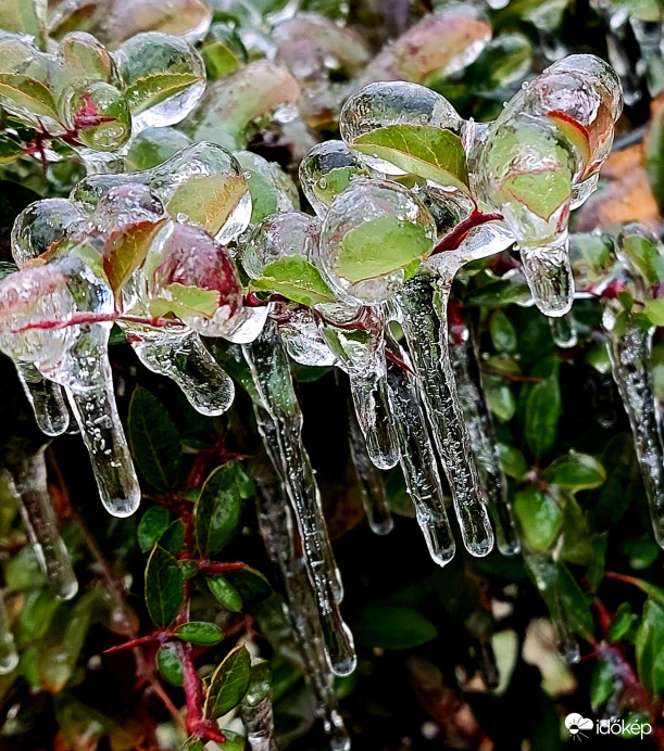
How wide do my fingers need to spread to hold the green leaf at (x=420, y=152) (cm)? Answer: 1.0
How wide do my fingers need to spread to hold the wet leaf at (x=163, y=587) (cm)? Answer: 1.0
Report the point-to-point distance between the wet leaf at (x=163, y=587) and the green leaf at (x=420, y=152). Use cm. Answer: 13.0
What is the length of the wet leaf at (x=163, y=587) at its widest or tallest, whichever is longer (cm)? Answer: 2.0
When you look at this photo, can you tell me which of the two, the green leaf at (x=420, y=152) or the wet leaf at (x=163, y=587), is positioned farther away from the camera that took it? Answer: wet leaf
